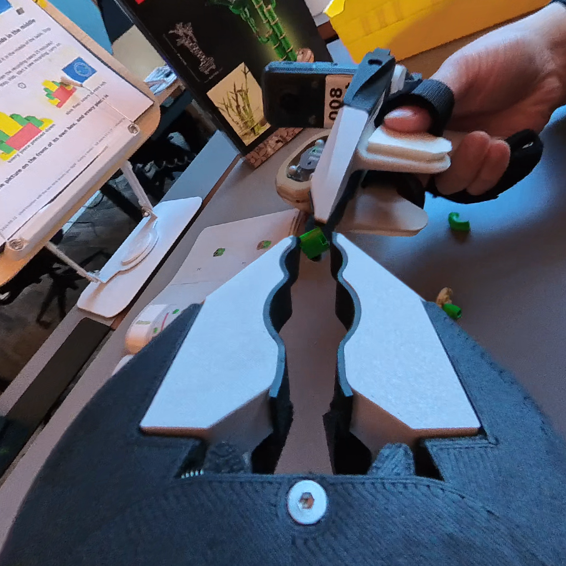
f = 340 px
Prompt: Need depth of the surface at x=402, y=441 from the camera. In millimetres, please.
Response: about 63 millimetres

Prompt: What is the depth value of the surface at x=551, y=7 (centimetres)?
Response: about 18 centimetres

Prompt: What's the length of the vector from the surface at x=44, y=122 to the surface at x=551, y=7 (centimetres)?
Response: about 50 centimetres

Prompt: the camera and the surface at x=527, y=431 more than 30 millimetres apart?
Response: yes

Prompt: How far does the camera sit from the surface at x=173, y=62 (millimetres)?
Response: about 415 millimetres

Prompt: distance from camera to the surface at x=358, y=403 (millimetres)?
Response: about 69 millimetres

